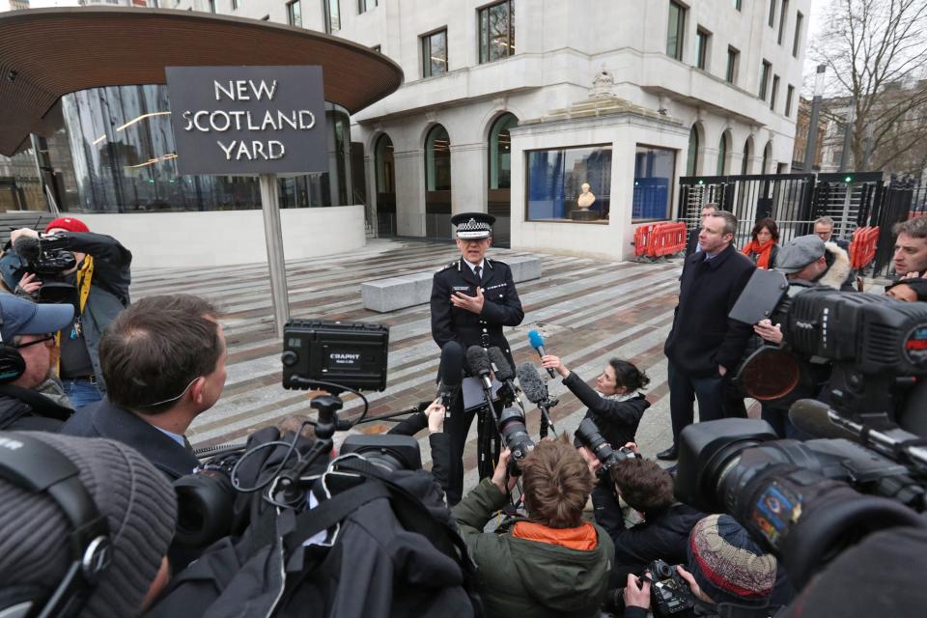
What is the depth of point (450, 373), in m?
2.129
